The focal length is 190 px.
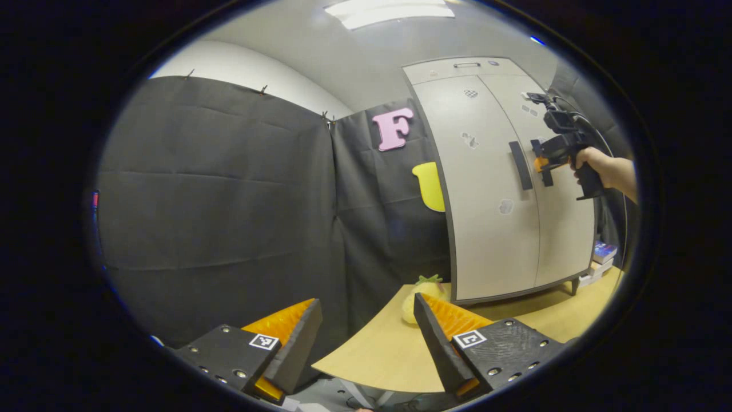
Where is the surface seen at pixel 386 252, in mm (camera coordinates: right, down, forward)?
(148, 306, 1140)

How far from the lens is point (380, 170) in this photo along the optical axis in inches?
44.36

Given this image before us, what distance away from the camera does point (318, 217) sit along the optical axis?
1.07 meters

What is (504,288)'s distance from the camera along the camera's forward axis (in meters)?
0.38

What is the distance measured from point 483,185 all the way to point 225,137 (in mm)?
1049

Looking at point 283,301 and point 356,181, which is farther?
point 356,181

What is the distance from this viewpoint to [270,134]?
33.53 inches

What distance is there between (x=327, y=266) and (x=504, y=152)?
1.08m

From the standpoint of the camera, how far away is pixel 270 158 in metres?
0.84

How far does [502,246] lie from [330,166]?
1.14 meters

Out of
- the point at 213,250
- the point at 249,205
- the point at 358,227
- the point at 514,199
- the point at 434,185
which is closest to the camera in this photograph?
the point at 514,199

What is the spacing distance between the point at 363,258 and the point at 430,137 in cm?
96.3

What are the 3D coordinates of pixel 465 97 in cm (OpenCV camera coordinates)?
(32.8, -41.1, 41.6)

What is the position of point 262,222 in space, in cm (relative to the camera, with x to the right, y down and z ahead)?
(-47.4, 6.5, 76.5)

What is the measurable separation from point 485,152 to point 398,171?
2.273 ft

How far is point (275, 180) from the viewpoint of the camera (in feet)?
2.80

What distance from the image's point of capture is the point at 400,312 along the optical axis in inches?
25.78

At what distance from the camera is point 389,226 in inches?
44.06

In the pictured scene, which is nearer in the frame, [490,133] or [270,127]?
[490,133]

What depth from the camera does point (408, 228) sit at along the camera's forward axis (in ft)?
3.52

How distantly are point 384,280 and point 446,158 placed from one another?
99.6cm

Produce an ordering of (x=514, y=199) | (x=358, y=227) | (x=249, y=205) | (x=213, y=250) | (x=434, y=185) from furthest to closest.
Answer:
(x=358, y=227)
(x=434, y=185)
(x=249, y=205)
(x=213, y=250)
(x=514, y=199)

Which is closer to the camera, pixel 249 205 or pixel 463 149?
pixel 463 149
